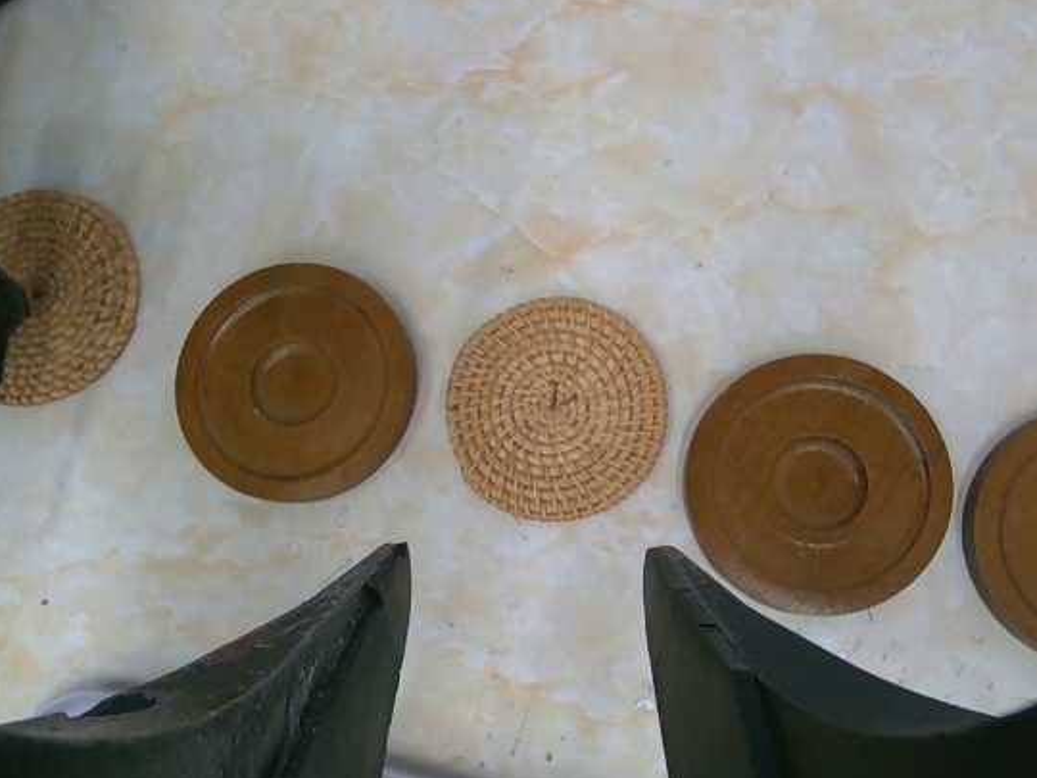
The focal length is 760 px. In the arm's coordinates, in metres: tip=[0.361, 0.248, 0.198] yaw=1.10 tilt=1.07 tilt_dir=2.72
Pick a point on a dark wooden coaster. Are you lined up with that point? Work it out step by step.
Dark wooden coaster: at (820, 490)
Going straight down, the gripper lands at: (569, 584)
Gap right in the image ≈ 0.106 m
Gap up in the image ≈ 0.038 m
Image right, in the arm's axes = (cos(yaw), sin(yaw)) = (cos(1.10), sin(1.10)) = (0.454, 0.891)
Image up, in the arm's axes = (-sin(yaw), cos(yaw)) = (-0.891, 0.454)
Move = gap right · image right + gap up · image up = 0.106 · (0.454, 0.891) + 0.038 · (-0.891, 0.454) = (0.014, 0.112) m
Goal = tip + move = (0.361, 0.248) + (0.014, 0.112) = (0.375, 0.360) m
Distance to move = √(0.014² + 0.112²) = 0.113 m
Lined up (within 0.02 m)? 0.113 ≥ 0.02, so no
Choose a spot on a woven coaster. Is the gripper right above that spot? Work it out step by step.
Woven coaster: at (555, 389)
Going straight down, the gripper lands at: (569, 584)
Gap right in the image ≈ -0.006 m
Gap up in the image ≈ 0.084 m
Image right, in the arm's axes = (cos(yaw), sin(yaw)) = (cos(1.10), sin(1.10)) = (0.454, 0.891)
Image up, in the arm's axes = (-sin(yaw), cos(yaw)) = (-0.891, 0.454)
Move = gap right · image right + gap up · image up = -0.006 · (0.454, 0.891) + 0.084 · (-0.891, 0.454) = (-0.078, 0.033) m
Goal = tip + move = (0.361, 0.248) + (-0.078, 0.033) = (0.283, 0.281) m
Distance to move = √((-0.078)² + 0.033²) = 0.085 m
Lined up (within 0.02 m)? 0.085 ≥ 0.02, so no
